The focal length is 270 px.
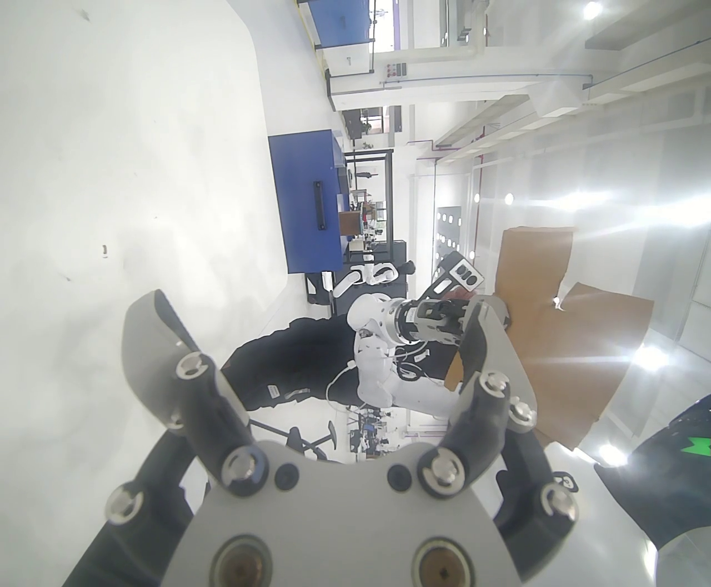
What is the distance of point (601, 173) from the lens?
4.25 meters

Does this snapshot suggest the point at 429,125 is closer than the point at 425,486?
No

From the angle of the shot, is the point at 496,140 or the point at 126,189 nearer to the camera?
the point at 126,189

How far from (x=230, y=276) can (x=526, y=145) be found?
24.467 feet

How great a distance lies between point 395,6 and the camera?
4978mm

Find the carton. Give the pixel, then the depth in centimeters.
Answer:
(561, 345), 24.7 centimeters

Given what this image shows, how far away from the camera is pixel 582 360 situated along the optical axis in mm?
229

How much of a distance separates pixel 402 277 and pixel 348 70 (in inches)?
183.95

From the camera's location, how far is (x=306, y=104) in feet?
13.12

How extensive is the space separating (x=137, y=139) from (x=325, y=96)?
6.62 meters

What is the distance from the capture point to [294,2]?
3.33 meters

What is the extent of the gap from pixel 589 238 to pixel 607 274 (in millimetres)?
724

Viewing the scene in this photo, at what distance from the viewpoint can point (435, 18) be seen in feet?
16.49

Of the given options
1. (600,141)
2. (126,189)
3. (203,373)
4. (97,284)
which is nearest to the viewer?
(203,373)

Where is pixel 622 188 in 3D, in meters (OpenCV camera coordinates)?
(4.499, -1.699, 3.969)

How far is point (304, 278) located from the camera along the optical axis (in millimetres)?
3802

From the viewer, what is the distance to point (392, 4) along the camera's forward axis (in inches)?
195.25

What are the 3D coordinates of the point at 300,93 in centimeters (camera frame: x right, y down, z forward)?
(-63.1, -278.1, 360.4)
